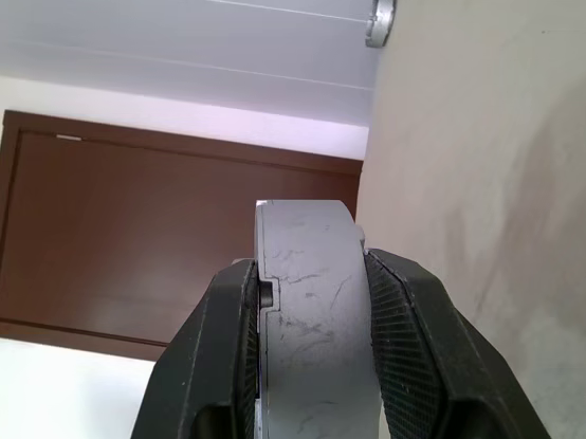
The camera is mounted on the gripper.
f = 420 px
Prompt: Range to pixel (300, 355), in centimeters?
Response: ~8.4 centimeters.

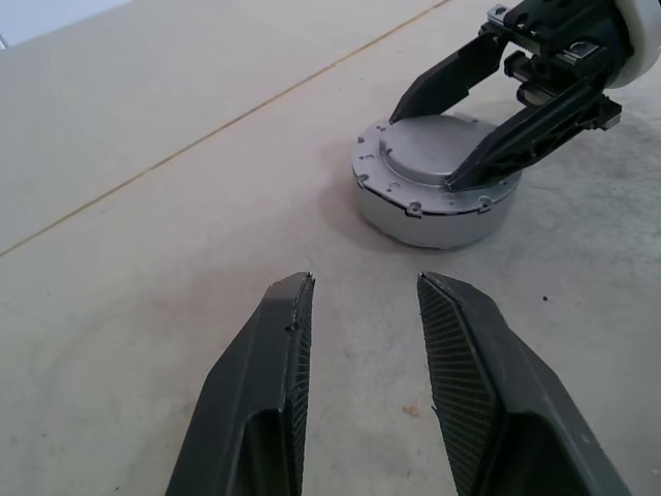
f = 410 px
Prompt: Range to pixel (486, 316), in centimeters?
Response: ~7.3 centimeters.

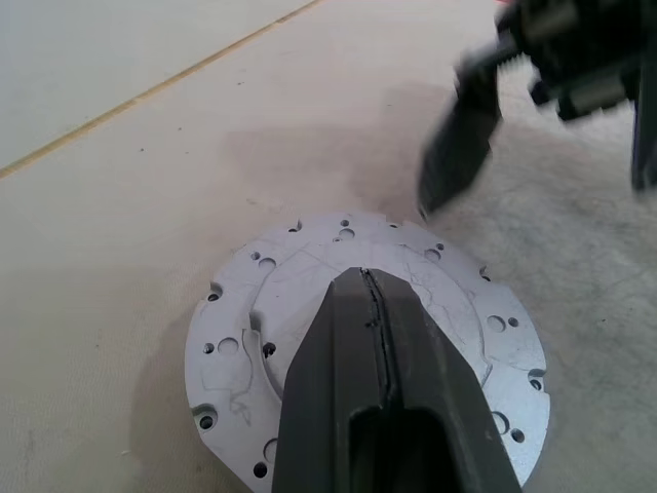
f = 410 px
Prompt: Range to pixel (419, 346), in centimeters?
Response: ~6.1 centimeters.

